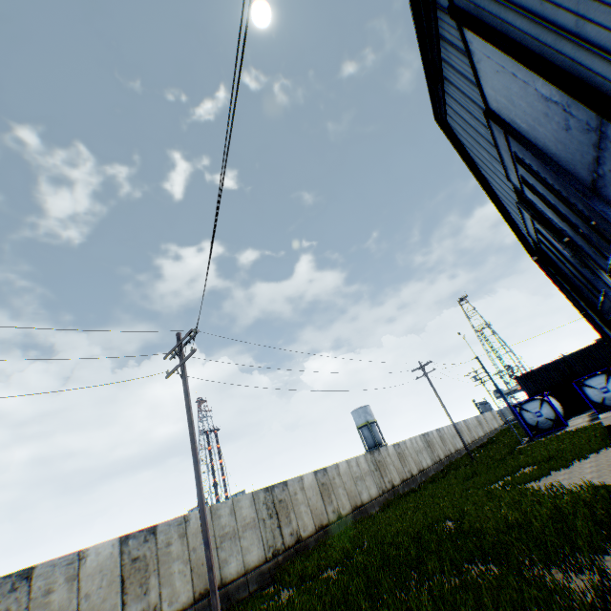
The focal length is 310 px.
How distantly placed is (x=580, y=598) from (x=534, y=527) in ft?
13.3

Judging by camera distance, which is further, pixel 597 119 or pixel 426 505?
pixel 426 505

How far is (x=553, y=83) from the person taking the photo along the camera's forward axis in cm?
568

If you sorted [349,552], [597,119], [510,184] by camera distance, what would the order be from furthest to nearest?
[510,184], [349,552], [597,119]

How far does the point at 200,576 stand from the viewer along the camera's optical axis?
39.7 ft

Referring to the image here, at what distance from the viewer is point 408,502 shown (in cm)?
1803

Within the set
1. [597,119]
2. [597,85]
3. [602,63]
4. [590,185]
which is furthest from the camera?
[590,185]

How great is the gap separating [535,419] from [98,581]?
3254 centimetres

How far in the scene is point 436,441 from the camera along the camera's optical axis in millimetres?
33781

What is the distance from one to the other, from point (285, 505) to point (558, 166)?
60.8ft

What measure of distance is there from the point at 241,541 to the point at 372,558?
22.6 feet

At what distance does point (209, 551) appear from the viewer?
29.4ft

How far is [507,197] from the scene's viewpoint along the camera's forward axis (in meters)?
17.1

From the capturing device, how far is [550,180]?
9266 mm

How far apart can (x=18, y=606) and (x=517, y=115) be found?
19.8m

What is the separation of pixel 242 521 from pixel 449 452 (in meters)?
28.3

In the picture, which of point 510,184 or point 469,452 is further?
point 469,452

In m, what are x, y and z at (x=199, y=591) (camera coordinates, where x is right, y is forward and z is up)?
(-4.12, 11.81, -11.06)

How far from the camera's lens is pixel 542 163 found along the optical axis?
8.66 meters

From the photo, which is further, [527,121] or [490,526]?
[490,526]

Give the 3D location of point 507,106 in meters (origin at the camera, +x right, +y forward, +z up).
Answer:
(5.71, 8.63, 5.62)

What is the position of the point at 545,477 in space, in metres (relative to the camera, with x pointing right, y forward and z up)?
(10.68, 13.59, -7.67)

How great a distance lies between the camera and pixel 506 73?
24.2 ft
